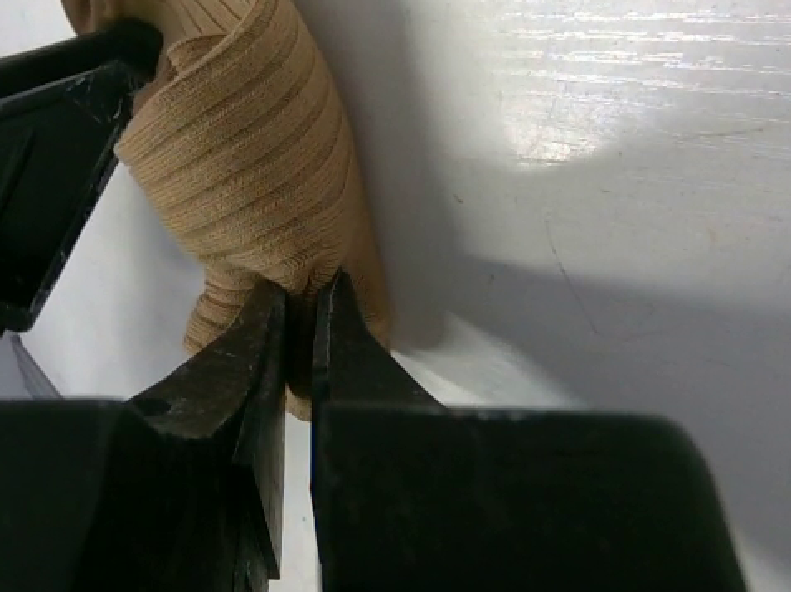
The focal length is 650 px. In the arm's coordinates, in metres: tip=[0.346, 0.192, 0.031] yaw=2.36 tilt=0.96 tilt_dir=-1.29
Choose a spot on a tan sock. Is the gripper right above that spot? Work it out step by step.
Tan sock: at (239, 150)
Spot straight below the gripper: (379, 256)
Offset right in the picture ≈ -0.001 m
Offset up in the picture ≈ 0.036 m
Picture right, in the arm's axes = (cos(yaw), sin(yaw)) = (cos(2.36), sin(2.36)) = (-0.710, 0.704)
Picture up, in the arm's axes = (-sin(yaw), cos(yaw)) = (-0.704, -0.710)
Move = offset right × picture right + offset up × picture up = -0.001 × (-0.710, 0.704) + 0.036 × (-0.704, -0.710) = (-0.025, -0.026) m
Goal = tip + move = (0.346, 0.192) + (-0.025, -0.026) = (0.321, 0.166) m
Distance to move = √((-0.025)² + (-0.026)²) = 0.036 m
Lined up (within 0.02 m)? 0.036 ≥ 0.02, so no
